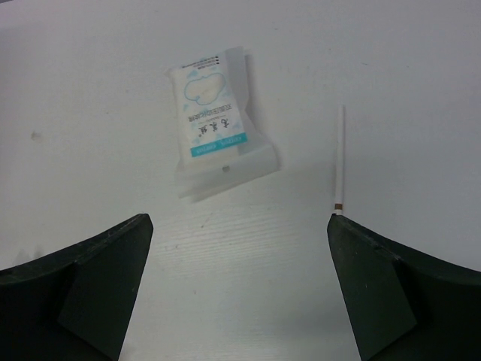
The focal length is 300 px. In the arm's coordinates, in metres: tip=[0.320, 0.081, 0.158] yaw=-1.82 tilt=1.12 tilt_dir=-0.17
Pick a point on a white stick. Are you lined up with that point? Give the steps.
White stick: pixel (341, 116)
Going straight down, the gripper lands at: (266, 240)
Gap right in the image ≈ 0.087 m
Gap up in the image ≈ 0.134 m
Image right, in the arm's axes = (cos(yaw), sin(yaw)) = (cos(-1.82), sin(-1.82)) = (-0.247, -0.969)
Image up, in the arm's axes = (-sin(yaw), cos(yaw)) = (0.969, -0.247)
Move = gap right · image right + gap up · image up = 0.087 · (-0.247, -0.969) + 0.134 · (0.969, -0.247) = (0.108, -0.117) m
Goal = tip + move = (0.320, 0.081) + (0.108, -0.117) = (0.428, -0.036) m
Length of the move = √(0.108² + (-0.117)²) = 0.159 m
Lined up (within 0.02 m)? 0.159 ≥ 0.02, so no
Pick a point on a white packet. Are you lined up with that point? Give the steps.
White packet: pixel (224, 153)
Going straight down, the gripper lands at: (266, 240)
Gap right in the image ≈ -0.040 m
Gap up in the image ≈ 0.087 m
Image right, in the arm's axes = (cos(yaw), sin(yaw)) = (cos(-1.82), sin(-1.82)) = (-0.247, -0.969)
Image up, in the arm's axes = (-sin(yaw), cos(yaw)) = (0.969, -0.247)
Move = gap right · image right + gap up · image up = -0.040 · (-0.247, -0.969) + 0.087 · (0.969, -0.247) = (0.094, 0.017) m
Goal = tip + move = (0.320, 0.081) + (0.094, 0.017) = (0.414, 0.098) m
Length of the move = √(0.094² + 0.017²) = 0.096 m
Lined up (within 0.02 m)? 0.096 ≥ 0.02, so no
